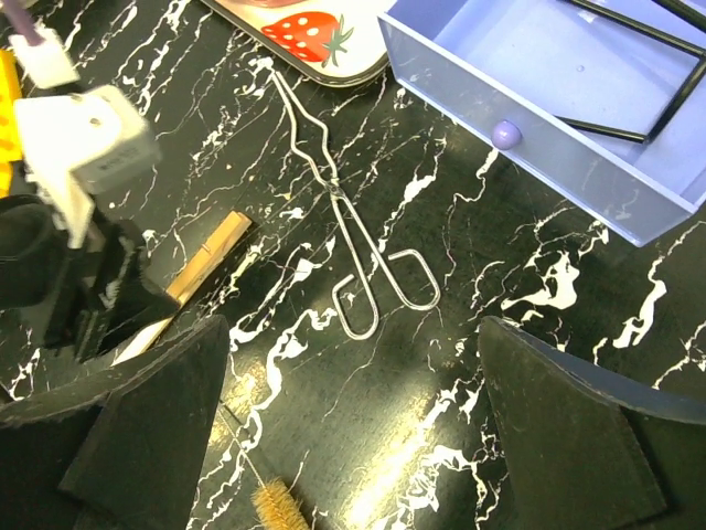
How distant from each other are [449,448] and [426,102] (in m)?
0.262

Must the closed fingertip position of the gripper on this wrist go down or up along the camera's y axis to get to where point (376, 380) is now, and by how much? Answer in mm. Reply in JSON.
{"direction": "down", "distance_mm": 61}

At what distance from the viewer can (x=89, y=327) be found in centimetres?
25.0

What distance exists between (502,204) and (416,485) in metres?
0.207

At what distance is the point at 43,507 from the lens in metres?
0.064

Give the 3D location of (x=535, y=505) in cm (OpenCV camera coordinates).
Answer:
(4.3, 5.6, 10.2)

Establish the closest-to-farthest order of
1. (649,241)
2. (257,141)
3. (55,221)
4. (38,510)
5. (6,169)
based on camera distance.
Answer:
(38,510) < (55,221) < (649,241) < (257,141) < (6,169)

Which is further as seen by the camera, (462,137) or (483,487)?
(462,137)

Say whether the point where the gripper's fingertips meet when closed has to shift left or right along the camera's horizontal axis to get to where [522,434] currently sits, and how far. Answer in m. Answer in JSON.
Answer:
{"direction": "right", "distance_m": 0.044}

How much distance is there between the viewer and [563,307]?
0.292 metres

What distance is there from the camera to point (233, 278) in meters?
0.360

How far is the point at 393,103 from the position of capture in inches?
13.93

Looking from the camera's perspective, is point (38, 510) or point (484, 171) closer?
point (38, 510)

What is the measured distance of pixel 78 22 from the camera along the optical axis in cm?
46.9

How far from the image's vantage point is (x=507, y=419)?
0.393 feet

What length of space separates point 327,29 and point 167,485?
1.260 ft

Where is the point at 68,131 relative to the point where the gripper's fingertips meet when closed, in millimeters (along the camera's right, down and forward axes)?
(-129, -82, 45)

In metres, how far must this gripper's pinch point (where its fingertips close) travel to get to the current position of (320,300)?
0.189

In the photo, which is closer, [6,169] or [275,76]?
[275,76]

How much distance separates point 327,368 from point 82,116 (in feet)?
0.720

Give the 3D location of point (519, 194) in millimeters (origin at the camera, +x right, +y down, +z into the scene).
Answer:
(118, -55, 314)

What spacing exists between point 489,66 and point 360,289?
20.1 centimetres

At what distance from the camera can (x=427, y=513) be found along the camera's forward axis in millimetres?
289

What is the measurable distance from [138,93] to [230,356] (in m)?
0.283

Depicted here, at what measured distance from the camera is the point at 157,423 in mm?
95

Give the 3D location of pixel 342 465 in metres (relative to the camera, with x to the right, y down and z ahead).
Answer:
(-0.011, 0.140, 0.309)

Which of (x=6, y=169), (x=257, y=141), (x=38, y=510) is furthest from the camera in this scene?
(x=6, y=169)
